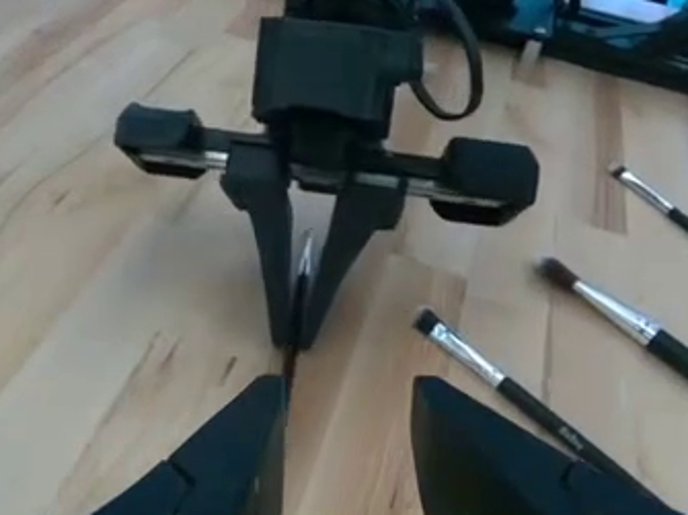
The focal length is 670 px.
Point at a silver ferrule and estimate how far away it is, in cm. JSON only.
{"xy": [637, 325], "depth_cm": 33.6}
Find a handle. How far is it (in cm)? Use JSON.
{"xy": [668, 349], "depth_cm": 32.6}
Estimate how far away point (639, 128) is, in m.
0.48
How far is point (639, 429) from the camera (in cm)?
30.0
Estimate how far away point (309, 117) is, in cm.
28.3
